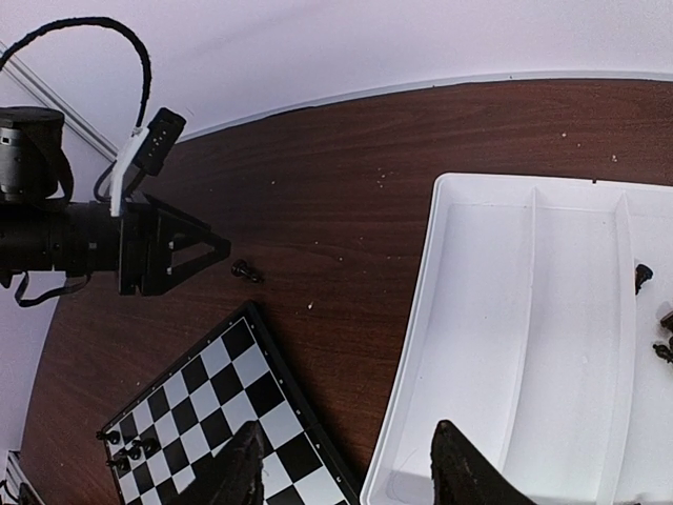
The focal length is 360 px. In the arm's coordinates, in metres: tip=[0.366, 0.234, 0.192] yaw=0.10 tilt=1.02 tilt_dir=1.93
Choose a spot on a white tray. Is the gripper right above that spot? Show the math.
White tray: pixel (531, 334)
Spot straight below the gripper: (441, 439)
Gap right in the image ≈ 0.078 m
Gap up in the image ≈ 0.068 m
Image right, in the arm's axes = (cos(yaw), sin(yaw)) = (cos(0.10), sin(0.10)) = (0.995, 0.100)
Image up, in the arm's axes = (-sin(yaw), cos(yaw)) = (-0.100, 0.995)
Move = gap right · image right + gap up · image up = 0.078 · (0.995, 0.100) + 0.068 · (-0.100, 0.995) = (0.071, 0.075) m
Goal = tip + move = (0.366, 0.234) + (0.071, 0.075) = (0.437, 0.309) m
Distance to move = √(0.071² + 0.075²) = 0.103 m
Lined up (within 0.02 m)? 0.103 ≥ 0.02, so no
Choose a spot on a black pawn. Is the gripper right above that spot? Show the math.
Black pawn: pixel (110, 437)
Spot straight below the gripper: (441, 439)
Gap right in the image ≈ -0.367 m
Gap up in the image ≈ -0.018 m
Image right, in the arm's axes = (cos(yaw), sin(yaw)) = (cos(0.10), sin(0.10)) = (0.995, 0.100)
Image up, in the arm's axes = (-sin(yaw), cos(yaw)) = (-0.100, 0.995)
Move = gap right · image right + gap up · image up = -0.367 · (0.995, 0.100) + (-0.018) · (-0.100, 0.995) = (-0.363, -0.055) m
Goal = tip + move = (0.366, 0.234) + (-0.363, -0.055) = (0.003, 0.179) m
Distance to move = √((-0.363)² + (-0.055)²) = 0.367 m
Lined up (within 0.02 m)? 0.367 ≥ 0.02, so no
